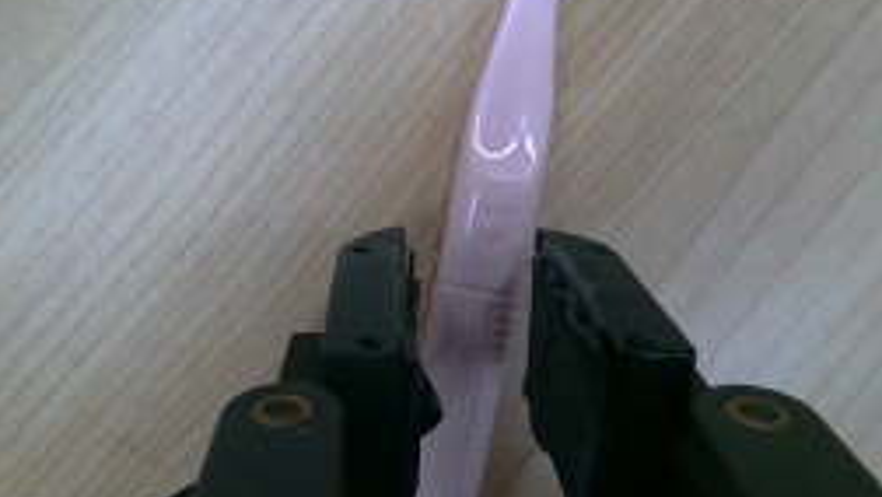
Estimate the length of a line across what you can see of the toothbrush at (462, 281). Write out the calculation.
Physical size ~ 1.1 cm
Edge pixels: (435, 276), (514, 291)
Apparent size = sqrt((514 - 435)**2 + (291 - 276)**2) = 80 px
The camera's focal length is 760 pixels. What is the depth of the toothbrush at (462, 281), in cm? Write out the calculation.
Depth = focal length * physical size / apparent size = 760 * 1.1 / 80 = 10.5 cm
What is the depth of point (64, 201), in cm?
11.3
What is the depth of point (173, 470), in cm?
12.2
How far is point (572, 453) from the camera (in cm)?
8.2
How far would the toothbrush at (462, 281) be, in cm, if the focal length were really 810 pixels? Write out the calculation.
Depth = focal length * physical size / apparent size = 810 * 1.1 / 80 = 11.1 cm
